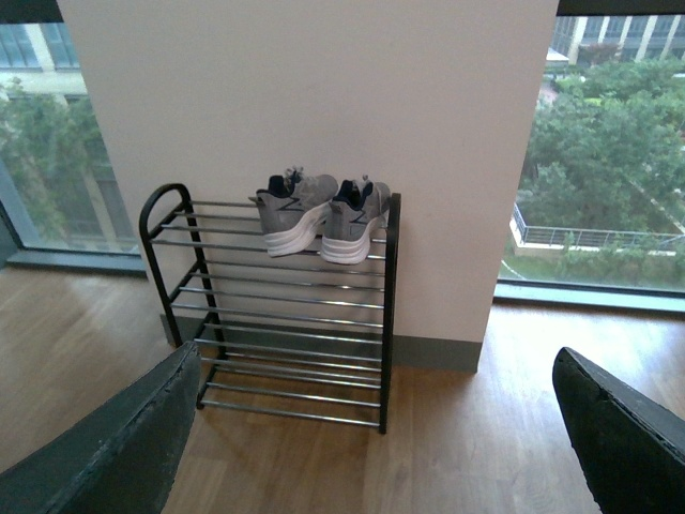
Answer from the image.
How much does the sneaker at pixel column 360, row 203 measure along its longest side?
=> 15.2 centimetres
